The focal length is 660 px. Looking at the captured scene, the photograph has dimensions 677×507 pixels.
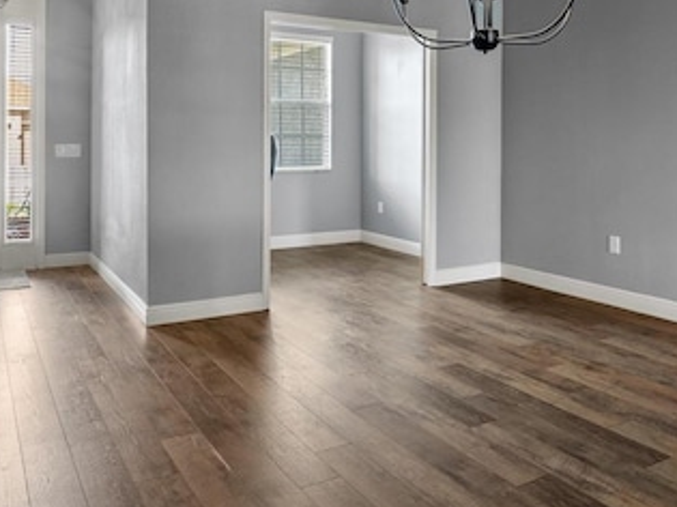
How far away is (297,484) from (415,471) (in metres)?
0.44

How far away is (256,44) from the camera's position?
4697 millimetres

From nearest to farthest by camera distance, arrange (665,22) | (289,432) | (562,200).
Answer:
(289,432)
(665,22)
(562,200)

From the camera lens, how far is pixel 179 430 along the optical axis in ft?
9.65

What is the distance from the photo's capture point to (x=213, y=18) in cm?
451

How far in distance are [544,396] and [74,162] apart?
16.6 ft

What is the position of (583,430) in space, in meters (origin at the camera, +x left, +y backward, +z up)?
(-1.05, -2.94, -0.75)

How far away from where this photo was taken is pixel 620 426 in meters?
2.99

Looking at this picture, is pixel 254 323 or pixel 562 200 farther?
pixel 562 200

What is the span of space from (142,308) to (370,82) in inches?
177

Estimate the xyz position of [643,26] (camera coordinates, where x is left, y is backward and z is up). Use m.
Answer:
(-2.23, -4.66, 1.66)

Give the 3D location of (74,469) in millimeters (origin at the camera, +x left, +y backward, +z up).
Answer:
(987, -2601, -795)

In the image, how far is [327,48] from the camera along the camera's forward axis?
7824 mm

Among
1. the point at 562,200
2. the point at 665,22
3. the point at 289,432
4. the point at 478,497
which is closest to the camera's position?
the point at 478,497

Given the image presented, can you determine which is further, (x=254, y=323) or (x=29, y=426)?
(x=254, y=323)

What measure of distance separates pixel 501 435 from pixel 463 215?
10.5 ft

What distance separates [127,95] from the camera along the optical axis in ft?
16.1

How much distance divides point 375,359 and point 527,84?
10.1 feet

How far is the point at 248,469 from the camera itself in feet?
8.53

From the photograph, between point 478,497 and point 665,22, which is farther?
point 665,22

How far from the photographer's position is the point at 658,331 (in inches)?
175

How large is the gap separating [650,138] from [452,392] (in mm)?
2646

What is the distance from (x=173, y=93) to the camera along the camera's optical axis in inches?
175
